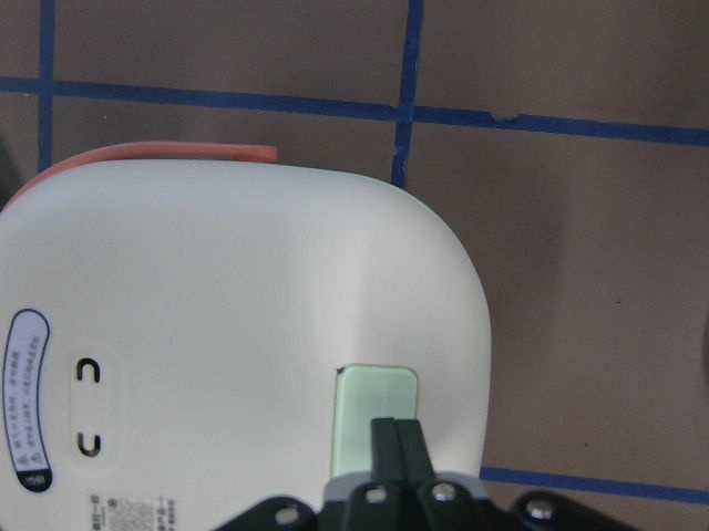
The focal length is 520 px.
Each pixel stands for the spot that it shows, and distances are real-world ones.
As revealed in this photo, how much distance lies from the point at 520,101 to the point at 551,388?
19.2cm

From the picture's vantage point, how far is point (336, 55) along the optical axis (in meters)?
0.33

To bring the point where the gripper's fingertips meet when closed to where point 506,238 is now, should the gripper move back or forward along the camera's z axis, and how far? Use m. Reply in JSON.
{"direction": "forward", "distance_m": 0.178}

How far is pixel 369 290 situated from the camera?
0.545 feet

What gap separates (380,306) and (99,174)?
111 millimetres

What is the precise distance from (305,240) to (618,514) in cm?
33.1

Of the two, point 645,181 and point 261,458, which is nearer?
point 261,458

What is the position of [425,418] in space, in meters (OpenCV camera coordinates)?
(0.023, 0.050, 0.168)

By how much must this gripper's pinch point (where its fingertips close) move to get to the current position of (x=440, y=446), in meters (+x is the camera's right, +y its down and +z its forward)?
(0.016, 0.003, 0.012)

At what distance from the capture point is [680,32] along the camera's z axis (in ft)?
1.03

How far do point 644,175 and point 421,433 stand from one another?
10.49 inches

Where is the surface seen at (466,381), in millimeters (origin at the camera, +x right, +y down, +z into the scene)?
(37, 39, 174)

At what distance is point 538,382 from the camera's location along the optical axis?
35.0 centimetres

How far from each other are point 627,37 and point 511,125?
8.7 centimetres

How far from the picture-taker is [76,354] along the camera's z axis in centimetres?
17.3

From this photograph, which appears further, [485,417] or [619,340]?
[619,340]

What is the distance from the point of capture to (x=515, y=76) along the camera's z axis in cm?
32.5

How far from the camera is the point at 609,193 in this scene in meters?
0.33

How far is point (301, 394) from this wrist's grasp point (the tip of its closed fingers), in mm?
34

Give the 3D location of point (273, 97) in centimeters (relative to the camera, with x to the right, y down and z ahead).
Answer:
(-5.5, -11.0, 33.7)

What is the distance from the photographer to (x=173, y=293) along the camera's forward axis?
0.17 m

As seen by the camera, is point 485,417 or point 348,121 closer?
point 485,417

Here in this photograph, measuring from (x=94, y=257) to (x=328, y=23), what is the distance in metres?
0.23

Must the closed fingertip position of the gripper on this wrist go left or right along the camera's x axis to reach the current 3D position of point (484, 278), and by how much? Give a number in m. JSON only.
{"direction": "right", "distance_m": 0.073}

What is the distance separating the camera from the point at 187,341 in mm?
170
